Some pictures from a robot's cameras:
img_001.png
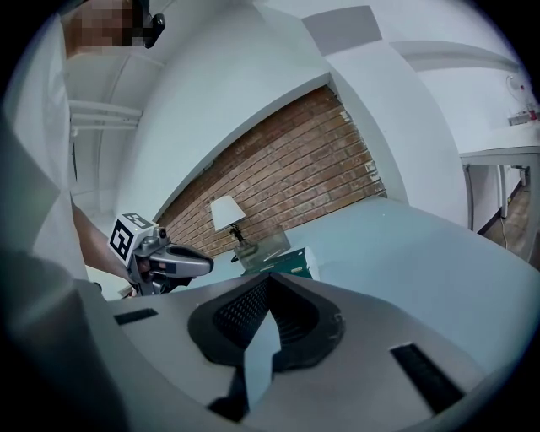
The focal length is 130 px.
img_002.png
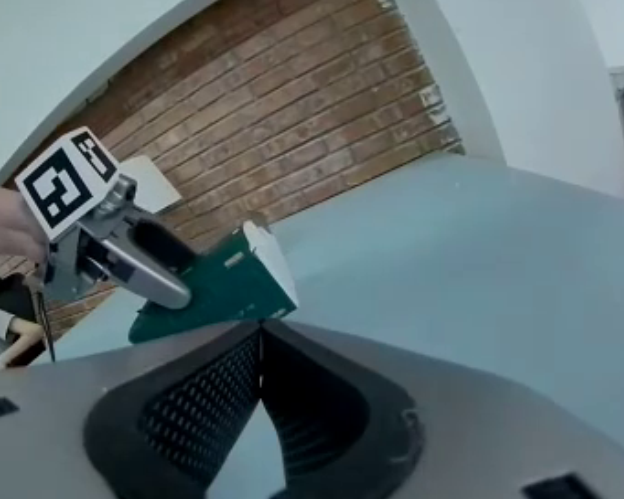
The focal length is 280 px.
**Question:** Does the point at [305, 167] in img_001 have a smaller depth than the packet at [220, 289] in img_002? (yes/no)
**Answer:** No

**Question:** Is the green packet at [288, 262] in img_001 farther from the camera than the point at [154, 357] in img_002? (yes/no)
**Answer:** Yes

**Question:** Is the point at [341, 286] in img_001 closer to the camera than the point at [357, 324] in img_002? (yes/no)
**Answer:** Yes

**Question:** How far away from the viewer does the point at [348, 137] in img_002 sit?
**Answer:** 73.3 centimetres

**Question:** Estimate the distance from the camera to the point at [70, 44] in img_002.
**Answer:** 49.2 centimetres

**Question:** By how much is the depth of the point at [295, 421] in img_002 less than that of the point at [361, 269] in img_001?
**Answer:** 12.4 centimetres

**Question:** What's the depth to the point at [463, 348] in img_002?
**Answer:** 21.9 centimetres

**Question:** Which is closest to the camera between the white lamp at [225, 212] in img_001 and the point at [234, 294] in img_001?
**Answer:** The point at [234, 294] in img_001

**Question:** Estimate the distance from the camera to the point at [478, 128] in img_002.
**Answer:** 60.4 centimetres

